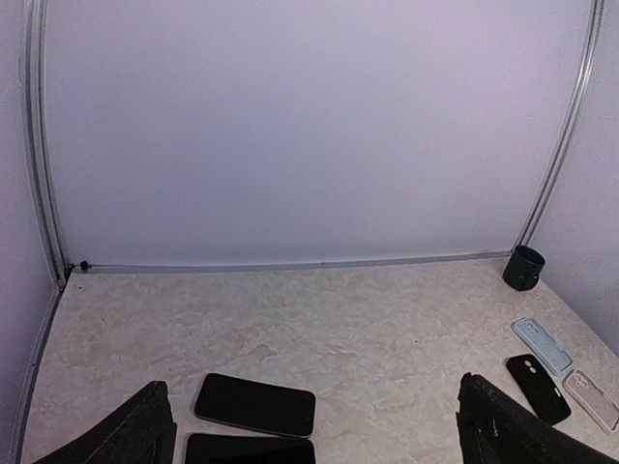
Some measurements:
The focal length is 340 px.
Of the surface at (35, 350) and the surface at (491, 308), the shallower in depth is the surface at (35, 350).
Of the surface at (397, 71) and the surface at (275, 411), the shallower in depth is the surface at (275, 411).
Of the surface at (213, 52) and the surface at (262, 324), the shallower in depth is the surface at (213, 52).
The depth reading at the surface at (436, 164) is 68.0 cm.
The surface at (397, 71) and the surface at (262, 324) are 48.9 cm apart.
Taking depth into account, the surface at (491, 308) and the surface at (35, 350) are 85.5 cm apart.
